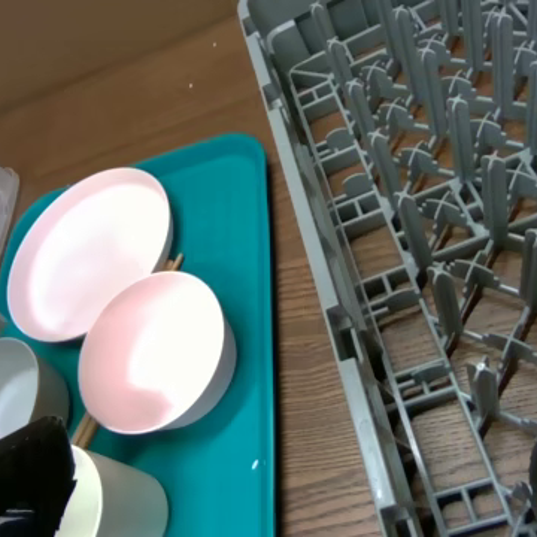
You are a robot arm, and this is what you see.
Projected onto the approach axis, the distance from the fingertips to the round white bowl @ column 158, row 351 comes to 245 mm.
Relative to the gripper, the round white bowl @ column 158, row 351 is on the left.
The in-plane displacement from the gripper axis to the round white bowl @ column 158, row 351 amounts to 111 mm to the left and 147 mm down.
